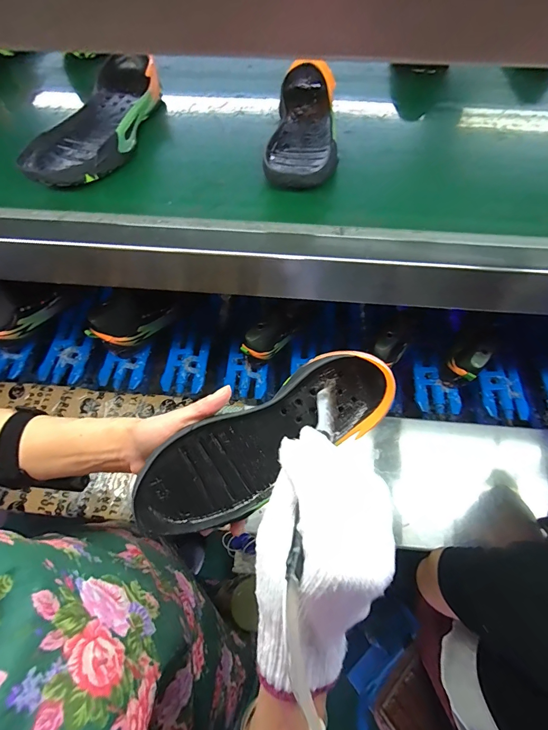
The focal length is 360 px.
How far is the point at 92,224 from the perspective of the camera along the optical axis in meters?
0.440

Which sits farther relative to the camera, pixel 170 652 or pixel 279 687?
pixel 170 652

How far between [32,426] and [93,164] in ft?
1.072

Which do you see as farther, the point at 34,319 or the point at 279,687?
the point at 34,319

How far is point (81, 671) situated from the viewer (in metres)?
0.199

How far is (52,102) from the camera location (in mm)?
631

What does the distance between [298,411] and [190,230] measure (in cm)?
26.5

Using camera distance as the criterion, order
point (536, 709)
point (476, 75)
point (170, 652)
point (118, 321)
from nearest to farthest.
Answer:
point (170, 652), point (536, 709), point (476, 75), point (118, 321)

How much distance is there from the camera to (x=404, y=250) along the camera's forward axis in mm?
412

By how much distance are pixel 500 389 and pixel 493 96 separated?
539mm

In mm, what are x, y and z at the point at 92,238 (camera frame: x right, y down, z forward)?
(-217, -151, 427)

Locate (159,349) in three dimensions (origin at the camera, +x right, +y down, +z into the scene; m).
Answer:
(-0.266, -0.035, 0.832)

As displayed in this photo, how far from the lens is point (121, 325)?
73.8 centimetres

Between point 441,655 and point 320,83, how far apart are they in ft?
2.885

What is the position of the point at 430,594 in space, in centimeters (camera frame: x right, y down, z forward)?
(26.7, 39.3, 61.0)

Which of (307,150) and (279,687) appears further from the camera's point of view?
(307,150)

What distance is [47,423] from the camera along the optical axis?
35.5cm

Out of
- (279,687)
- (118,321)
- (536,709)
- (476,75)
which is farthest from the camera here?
(118,321)

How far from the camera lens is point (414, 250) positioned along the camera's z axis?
41.2cm

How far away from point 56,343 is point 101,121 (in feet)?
1.672

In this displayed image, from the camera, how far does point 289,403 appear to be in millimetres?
322

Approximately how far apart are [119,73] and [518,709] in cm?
99.1

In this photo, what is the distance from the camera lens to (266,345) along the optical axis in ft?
2.373
